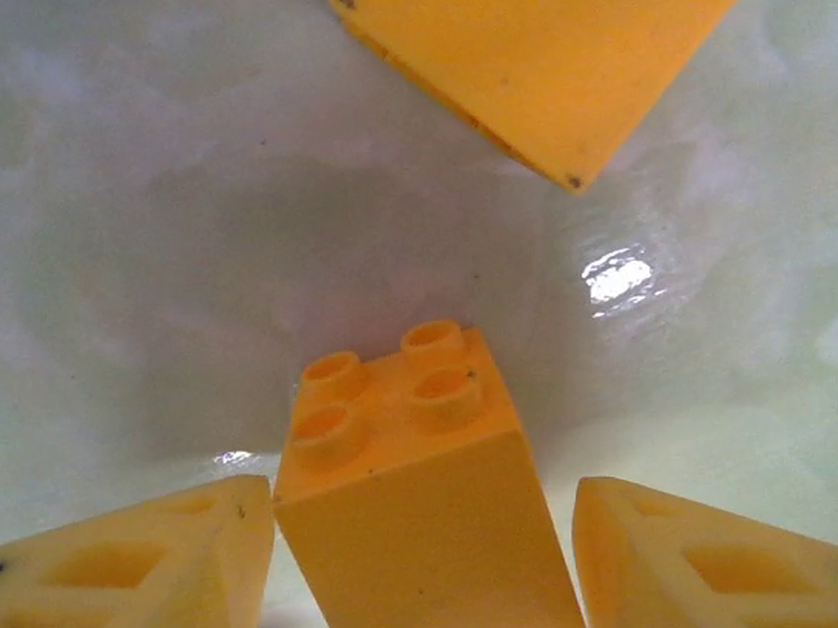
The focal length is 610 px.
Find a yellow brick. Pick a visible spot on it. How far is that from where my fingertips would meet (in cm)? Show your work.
Where the fingertips would meet: at (422, 468), depth ~ 9.5 cm
Yellow brick: at (412, 514), depth ~ 7.5 cm
Ahead = object depth - fingertip depth = 7.5 - 9.5 = -2.0 cm
Right of the fingertips ~ -0.1 cm
Down from the fingertips ~ -0.1 cm
Total distance = sqrt(ahead**2 + right**2 + down**2) = sqrt((-2.0)**2 + (-0.1)**2 + (-0.1)**2) = 2.0 cm
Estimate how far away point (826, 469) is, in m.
0.115
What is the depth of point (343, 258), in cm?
9.5
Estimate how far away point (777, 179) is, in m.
0.097
